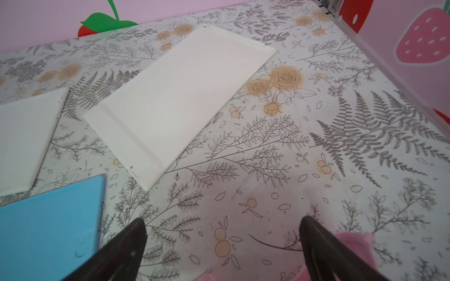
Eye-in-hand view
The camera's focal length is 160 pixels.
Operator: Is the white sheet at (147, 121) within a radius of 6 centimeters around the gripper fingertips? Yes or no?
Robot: no
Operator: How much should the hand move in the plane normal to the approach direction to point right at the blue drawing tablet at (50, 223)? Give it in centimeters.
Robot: left: 16.5 centimeters, down: 4.7 centimeters
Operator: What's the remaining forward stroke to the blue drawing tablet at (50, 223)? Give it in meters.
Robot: 0.037 meters
